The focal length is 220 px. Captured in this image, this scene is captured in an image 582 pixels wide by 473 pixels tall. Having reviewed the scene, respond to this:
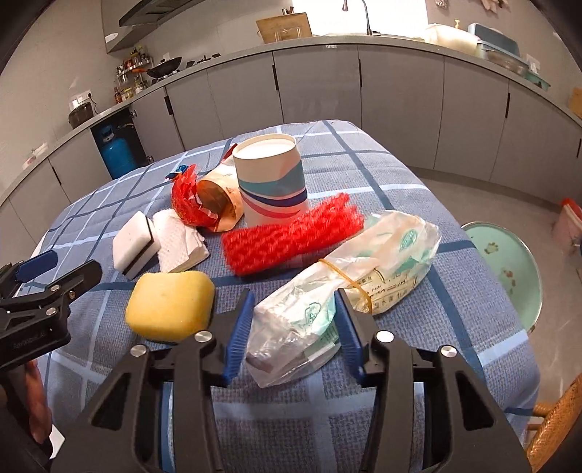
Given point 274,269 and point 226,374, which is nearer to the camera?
point 226,374

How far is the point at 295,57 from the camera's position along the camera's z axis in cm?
83.7

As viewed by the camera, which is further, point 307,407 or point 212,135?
point 212,135

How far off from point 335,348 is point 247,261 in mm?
85

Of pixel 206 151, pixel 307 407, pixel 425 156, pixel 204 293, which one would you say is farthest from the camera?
pixel 425 156

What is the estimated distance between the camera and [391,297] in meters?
0.131

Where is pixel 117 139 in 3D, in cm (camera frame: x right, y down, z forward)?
(-144.5, -82.7, 130.1)

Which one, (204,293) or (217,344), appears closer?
(217,344)

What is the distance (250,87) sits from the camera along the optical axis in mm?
1012

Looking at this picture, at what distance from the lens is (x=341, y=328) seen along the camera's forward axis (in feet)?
0.309

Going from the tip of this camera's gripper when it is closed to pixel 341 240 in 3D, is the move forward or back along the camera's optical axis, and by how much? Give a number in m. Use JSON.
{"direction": "forward", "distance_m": 0.034}

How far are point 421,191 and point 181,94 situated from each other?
1.528 meters

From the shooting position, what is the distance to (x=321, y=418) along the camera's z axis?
0.095 metres

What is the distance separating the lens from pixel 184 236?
0.672 ft

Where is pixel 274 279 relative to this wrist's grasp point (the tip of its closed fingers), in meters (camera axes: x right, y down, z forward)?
(-0.015, -0.004, 0.046)

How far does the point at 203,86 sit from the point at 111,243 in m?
1.262

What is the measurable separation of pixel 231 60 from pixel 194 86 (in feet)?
1.030

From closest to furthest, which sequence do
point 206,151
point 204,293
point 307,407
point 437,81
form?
point 307,407, point 204,293, point 206,151, point 437,81

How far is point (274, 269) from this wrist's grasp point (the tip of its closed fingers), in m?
0.056

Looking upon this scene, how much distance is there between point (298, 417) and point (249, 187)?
6.27 inches

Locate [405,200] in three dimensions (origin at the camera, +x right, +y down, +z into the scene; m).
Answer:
(0.126, -0.043, 0.225)

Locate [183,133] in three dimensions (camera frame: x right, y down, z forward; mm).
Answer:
(-772, -752, 1339)

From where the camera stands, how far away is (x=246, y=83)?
0.999 m

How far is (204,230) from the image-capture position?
23.3 centimetres

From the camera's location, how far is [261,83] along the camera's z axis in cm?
98.3

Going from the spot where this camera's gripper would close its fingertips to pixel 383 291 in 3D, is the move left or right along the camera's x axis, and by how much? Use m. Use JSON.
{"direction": "right", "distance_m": 0.056}

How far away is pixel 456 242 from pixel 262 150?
19.0cm
